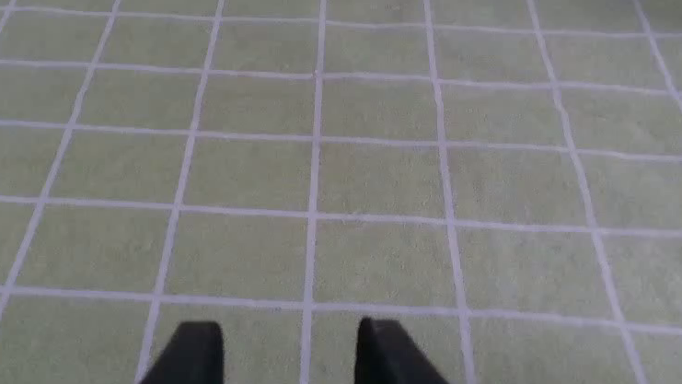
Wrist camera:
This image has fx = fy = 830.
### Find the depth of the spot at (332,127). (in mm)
around 327 mm

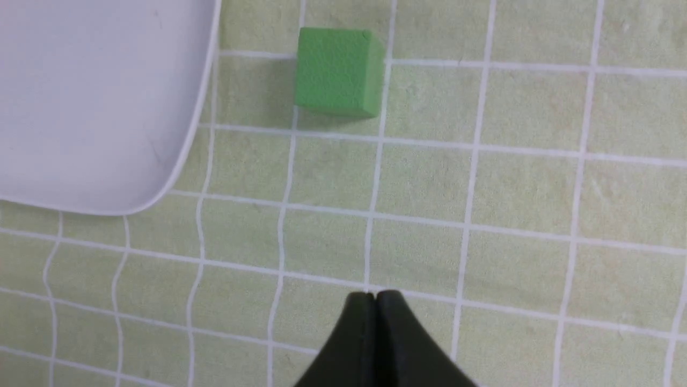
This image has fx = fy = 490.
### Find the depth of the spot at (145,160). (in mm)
around 277 mm

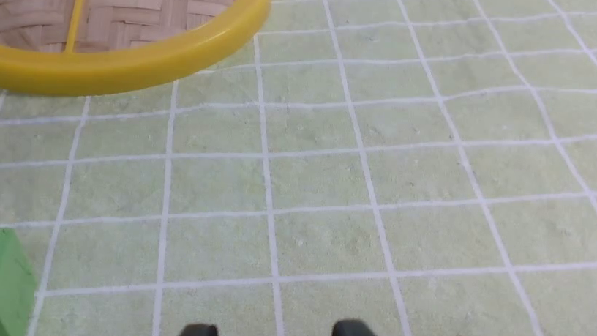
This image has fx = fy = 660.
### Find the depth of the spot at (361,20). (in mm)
around 428 mm

